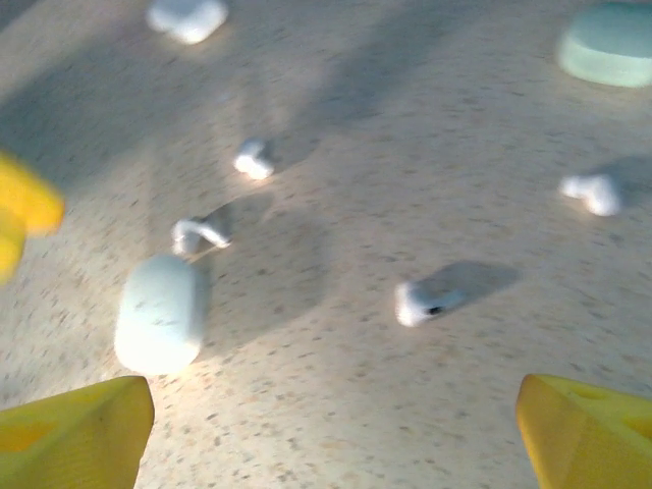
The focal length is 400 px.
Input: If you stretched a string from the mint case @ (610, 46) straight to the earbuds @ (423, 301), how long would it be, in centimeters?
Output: approx. 17.1 centimeters
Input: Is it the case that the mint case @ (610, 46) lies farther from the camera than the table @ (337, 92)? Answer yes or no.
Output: no
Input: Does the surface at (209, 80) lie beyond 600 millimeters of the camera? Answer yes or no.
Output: no
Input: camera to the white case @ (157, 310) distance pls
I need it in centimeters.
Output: approx. 19.3 centimeters
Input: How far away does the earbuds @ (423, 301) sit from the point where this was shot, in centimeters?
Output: approx. 18.6 centimeters
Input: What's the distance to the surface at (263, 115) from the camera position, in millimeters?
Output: approx. 267 millimeters
